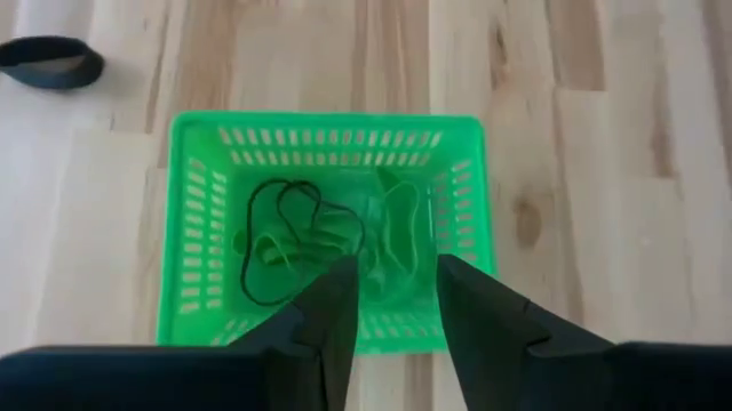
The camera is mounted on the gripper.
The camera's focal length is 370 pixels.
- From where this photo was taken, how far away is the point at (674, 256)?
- Somewhere near 24.9 centimeters.
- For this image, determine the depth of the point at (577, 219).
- Around 24.7 centimeters.
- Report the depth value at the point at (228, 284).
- Maybe 21.1 centimeters.
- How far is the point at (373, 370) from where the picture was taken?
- Maybe 21.7 centimeters.
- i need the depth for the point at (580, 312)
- Its depth is about 23.6 centimeters.
